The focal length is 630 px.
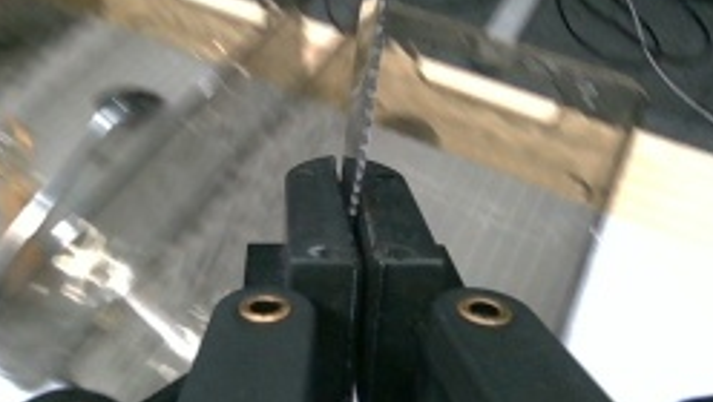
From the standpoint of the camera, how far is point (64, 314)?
27.7 cm

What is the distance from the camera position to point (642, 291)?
34.4 centimetres

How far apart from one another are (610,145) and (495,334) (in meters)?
0.303

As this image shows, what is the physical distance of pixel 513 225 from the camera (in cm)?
36.3

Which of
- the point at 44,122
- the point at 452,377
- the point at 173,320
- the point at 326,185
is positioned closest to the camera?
the point at 452,377

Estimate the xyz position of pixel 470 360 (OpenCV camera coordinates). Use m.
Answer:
(0.011, 0.016, 0.064)

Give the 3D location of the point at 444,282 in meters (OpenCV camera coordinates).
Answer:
(0.010, 0.010, 0.079)

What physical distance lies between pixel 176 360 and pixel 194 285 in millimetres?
40

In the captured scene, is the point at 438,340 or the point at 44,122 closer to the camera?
the point at 438,340

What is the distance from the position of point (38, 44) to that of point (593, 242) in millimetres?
376

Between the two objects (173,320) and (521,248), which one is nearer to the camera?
(173,320)

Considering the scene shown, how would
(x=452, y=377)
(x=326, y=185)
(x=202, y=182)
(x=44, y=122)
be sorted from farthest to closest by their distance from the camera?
(x=44, y=122), (x=202, y=182), (x=326, y=185), (x=452, y=377)

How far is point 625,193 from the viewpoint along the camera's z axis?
407 mm

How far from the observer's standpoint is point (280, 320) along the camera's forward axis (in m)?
0.068

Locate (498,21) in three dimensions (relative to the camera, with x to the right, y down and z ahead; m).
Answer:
(0.333, -0.428, 1.514)

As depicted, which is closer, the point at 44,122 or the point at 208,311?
the point at 208,311

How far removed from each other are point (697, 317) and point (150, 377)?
27.1cm

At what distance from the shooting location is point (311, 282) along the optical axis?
3.06 inches

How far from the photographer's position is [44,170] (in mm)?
361

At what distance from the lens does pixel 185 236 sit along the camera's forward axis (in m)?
0.339

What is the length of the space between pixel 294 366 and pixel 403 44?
0.329 meters

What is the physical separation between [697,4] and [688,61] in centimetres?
23.2

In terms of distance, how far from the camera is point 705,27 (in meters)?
1.575
